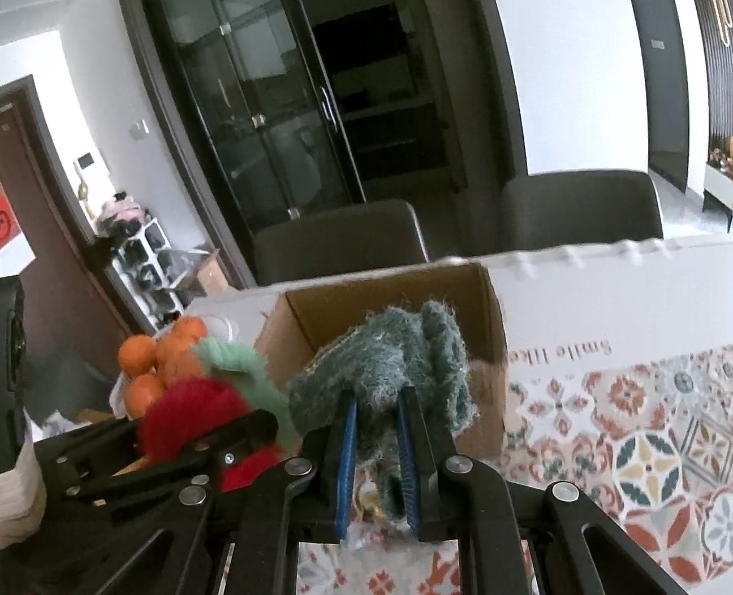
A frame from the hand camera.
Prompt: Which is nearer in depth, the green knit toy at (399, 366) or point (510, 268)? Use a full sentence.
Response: The green knit toy at (399, 366) and point (510, 268) differ in depth, and the closer of them is the green knit toy at (399, 366).

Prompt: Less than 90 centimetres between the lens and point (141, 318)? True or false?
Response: False

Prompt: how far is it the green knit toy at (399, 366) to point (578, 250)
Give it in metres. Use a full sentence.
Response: The estimated distance from point (578, 250) to the green knit toy at (399, 366) is 0.572 metres.

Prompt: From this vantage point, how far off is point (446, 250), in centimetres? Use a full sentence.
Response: From the viewpoint of this photo, point (446, 250) is 202.7 centimetres away.

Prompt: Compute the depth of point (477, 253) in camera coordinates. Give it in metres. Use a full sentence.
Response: Point (477, 253) has a depth from the camera of 1.804 metres.

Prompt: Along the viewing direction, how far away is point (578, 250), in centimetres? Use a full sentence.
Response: The distance between the lens and point (578, 250) is 55.2 centimetres.

